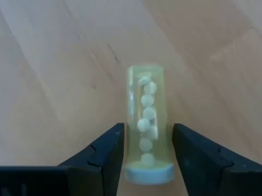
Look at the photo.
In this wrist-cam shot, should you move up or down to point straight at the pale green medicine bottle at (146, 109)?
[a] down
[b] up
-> b
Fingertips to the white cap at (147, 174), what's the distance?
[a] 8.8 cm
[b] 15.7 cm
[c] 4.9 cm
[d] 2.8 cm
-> d
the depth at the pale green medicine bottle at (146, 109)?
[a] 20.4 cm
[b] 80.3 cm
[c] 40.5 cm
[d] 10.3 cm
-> d
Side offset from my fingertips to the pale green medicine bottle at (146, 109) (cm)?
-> 0.2 cm left
